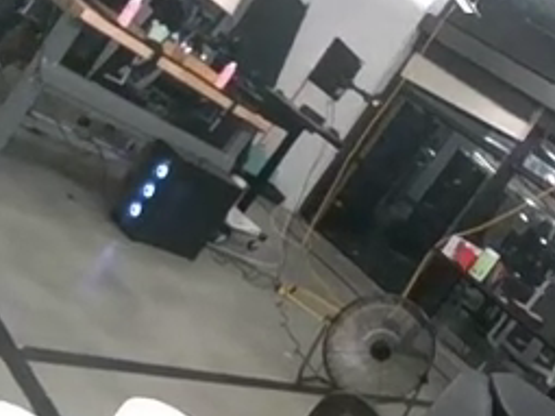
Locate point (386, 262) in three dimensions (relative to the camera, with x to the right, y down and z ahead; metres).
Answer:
(0.744, 0.370, 4.768)

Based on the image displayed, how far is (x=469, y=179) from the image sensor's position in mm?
4613

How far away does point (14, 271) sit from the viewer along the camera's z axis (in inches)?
102.80

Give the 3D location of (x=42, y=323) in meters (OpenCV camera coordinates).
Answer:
(-0.715, 0.369, 2.390)

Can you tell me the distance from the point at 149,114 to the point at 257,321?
110.6cm

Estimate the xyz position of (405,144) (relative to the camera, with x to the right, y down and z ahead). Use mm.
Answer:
(908, -444, 4950)

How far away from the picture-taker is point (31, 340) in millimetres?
2266

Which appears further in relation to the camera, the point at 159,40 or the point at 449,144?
the point at 449,144

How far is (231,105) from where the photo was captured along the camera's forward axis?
361.1 centimetres

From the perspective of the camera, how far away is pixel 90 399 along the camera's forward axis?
7.039 ft

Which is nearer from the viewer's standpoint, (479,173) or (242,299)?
(242,299)

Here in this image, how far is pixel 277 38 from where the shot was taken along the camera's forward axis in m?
3.92

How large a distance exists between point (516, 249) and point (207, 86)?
212.4cm

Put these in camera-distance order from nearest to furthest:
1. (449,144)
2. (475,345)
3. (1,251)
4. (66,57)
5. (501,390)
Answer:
(501,390) < (1,251) < (66,57) < (475,345) < (449,144)

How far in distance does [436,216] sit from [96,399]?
2.99 m

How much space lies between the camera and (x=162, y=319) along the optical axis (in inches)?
115.76

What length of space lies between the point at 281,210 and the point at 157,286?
6.869 feet

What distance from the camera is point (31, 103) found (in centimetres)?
327.3

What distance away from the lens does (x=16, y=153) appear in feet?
12.09

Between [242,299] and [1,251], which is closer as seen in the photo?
[1,251]

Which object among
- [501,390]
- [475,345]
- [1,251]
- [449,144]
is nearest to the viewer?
[501,390]

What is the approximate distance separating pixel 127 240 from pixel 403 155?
85.89 inches

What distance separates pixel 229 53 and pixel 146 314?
1459 mm
